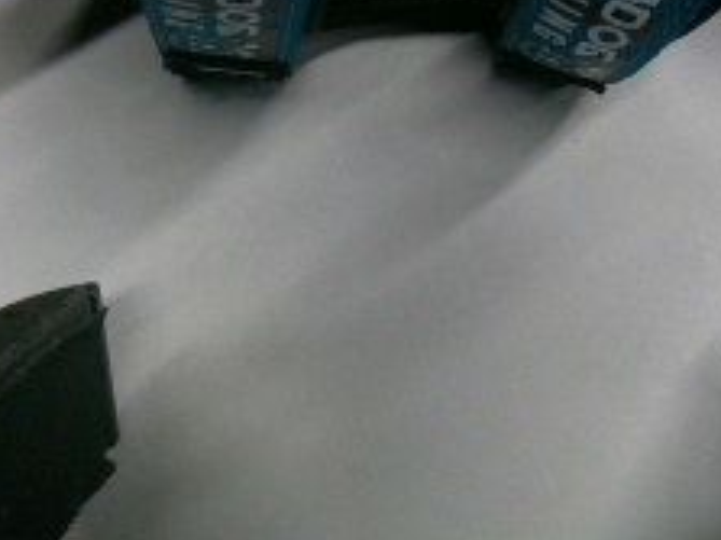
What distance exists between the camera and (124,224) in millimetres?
120

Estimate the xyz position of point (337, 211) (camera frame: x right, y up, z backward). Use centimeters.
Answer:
(-0.4, 1.0, -11.9)

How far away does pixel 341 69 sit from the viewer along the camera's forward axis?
0.132m

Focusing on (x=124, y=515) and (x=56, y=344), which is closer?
(x=56, y=344)

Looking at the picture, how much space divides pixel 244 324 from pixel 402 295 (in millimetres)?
25

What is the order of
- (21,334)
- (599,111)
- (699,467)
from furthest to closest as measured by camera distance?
(599,111)
(699,467)
(21,334)

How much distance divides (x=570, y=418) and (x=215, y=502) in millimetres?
53

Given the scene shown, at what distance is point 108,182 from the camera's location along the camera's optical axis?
0.405 ft

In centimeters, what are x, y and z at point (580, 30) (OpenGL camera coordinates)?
(3.1, 3.3, -9.6)

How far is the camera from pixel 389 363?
10.8 centimetres

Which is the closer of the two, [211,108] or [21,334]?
[21,334]

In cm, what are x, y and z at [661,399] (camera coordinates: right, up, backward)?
(4.5, -2.0, -10.4)

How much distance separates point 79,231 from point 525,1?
8.0cm

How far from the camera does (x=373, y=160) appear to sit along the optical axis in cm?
12.3

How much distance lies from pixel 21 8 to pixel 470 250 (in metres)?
0.102

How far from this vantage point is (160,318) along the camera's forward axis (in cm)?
11.3

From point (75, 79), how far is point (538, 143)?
0.283ft

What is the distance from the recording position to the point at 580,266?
0.113 meters

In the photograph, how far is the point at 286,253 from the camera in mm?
117

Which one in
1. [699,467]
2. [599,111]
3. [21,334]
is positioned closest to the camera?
[21,334]

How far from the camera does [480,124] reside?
125 millimetres

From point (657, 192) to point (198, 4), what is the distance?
8.0 centimetres

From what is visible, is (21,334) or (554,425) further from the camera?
(554,425)
